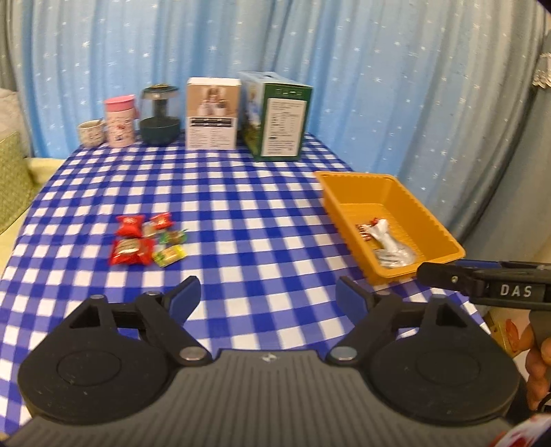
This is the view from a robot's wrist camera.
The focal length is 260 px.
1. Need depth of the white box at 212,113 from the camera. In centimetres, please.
60.5
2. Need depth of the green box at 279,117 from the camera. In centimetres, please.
57.4
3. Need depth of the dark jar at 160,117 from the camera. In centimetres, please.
63.1
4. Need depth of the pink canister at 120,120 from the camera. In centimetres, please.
58.6
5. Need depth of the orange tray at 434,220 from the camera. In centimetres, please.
42.1
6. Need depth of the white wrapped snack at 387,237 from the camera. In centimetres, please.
42.2
